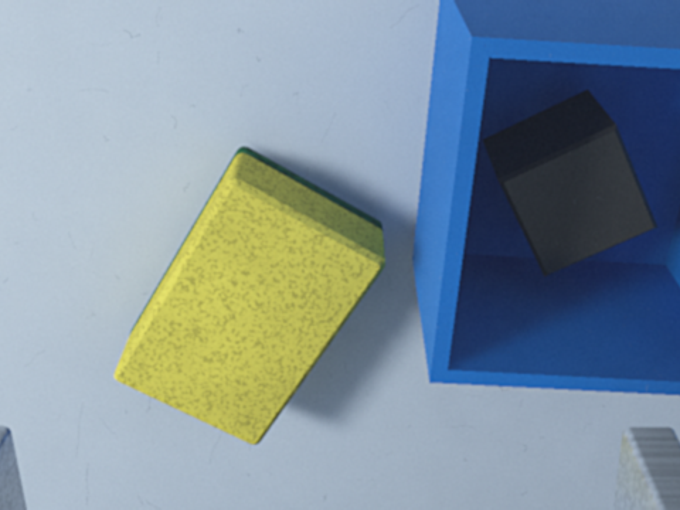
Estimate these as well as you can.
Question: Along the viewing direction, how far away is the block at (x=570, y=182), in cm?
Answer: Estimated at 28.2cm.

Question: How much distance separates the camera from the spot at pixel (x=616, y=366), in cm?
Answer: About 27.5cm.

Question: Which is at less depth: the spot at pixel (x=109, y=92) or the spot at pixel (x=152, y=412)?
Answer: The spot at pixel (x=109, y=92), it seems.

Question: Give the depth of the spot at pixel (x=655, y=187) relative to the camera. I need it in cm.
Answer: 32.5cm or so.

Question: does the spot at pixel (x=574, y=179) sit closer to the lens than the spot at pixel (x=20, y=203) does
Answer: yes

Question: Less than 16cm from the camera: is that where the sponge at (x=252, y=298) is?
Answer: no

Question: What depth would a depth sensor at the camera report for the spot at pixel (x=125, y=176), in cm?
Answer: The spot at pixel (x=125, y=176) sits about 32.8cm away.

